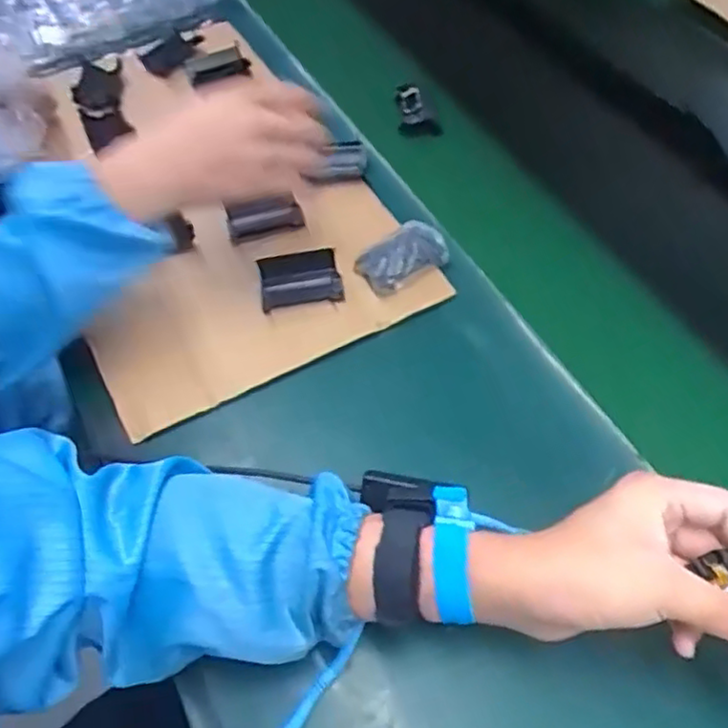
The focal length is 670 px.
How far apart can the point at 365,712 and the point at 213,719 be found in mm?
94

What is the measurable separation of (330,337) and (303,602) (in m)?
0.235

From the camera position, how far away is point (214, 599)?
37.1cm

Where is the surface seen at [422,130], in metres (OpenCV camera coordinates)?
(0.065, -0.257, 0.738)

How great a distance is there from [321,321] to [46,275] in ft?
0.702

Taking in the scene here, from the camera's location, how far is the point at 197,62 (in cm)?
78.5

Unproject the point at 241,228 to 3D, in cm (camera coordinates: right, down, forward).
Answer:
(-11.6, -12.8, 63.5)

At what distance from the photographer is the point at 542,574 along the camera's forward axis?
36.3cm

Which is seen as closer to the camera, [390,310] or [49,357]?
[49,357]

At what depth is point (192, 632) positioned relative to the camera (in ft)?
1.245

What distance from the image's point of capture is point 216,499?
16.41 inches

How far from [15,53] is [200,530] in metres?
0.501

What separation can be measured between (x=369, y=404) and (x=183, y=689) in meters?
0.244

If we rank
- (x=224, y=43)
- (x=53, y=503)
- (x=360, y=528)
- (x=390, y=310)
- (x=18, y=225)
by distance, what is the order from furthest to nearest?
1. (x=224, y=43)
2. (x=390, y=310)
3. (x=18, y=225)
4. (x=360, y=528)
5. (x=53, y=503)

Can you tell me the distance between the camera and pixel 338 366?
55.8cm

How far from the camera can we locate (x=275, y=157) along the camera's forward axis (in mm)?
508

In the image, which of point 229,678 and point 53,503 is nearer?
point 53,503

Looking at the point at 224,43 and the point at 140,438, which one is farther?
the point at 224,43

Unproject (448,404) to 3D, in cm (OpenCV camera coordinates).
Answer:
(6.9, 3.3, 54.9)

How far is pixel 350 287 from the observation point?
58.6cm

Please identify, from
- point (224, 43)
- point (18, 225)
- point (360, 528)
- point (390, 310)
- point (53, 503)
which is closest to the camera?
point (53, 503)

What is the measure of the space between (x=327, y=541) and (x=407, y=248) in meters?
0.291

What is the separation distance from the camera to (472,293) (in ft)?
1.939
